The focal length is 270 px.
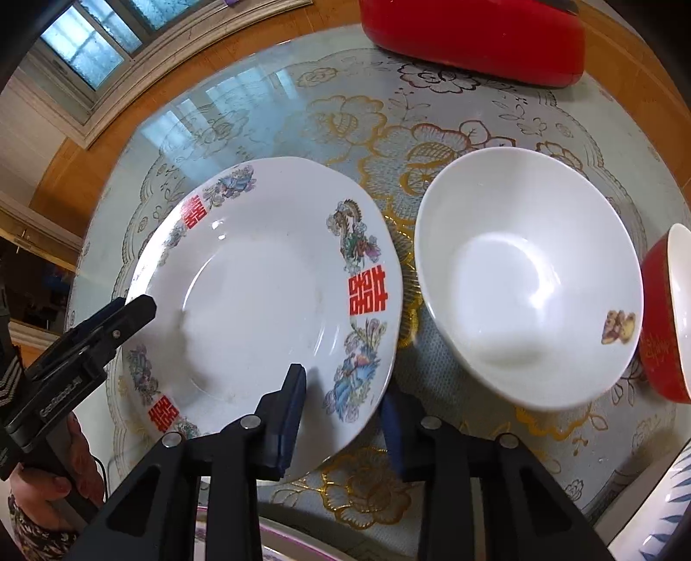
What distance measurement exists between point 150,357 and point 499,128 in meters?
0.326

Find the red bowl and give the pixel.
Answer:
(667, 319)

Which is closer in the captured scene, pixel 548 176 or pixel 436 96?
pixel 548 176

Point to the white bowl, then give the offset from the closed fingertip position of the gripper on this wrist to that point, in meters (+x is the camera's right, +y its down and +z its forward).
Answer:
(526,280), offset (0.104, -0.048, -0.007)

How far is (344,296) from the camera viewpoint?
12.4 centimetres

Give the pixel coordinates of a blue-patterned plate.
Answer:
(660, 518)

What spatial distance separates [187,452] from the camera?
0.206 ft

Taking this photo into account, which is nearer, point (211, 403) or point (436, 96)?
point (211, 403)

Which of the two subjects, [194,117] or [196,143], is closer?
[196,143]

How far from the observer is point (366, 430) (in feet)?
0.430

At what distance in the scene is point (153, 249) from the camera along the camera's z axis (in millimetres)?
165

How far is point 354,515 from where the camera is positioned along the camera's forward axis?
11.7 centimetres

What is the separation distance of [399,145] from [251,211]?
12.0cm

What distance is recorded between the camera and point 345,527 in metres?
0.116

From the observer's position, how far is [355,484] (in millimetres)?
123

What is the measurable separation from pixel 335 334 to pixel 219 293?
3.63 inches

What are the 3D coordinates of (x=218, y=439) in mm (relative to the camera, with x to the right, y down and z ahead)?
(-37, 42, 66)

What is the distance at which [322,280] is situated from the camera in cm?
13.9

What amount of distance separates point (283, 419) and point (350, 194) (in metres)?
0.106

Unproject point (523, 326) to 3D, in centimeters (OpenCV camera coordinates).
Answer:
(9.9, 1.4, 11.8)
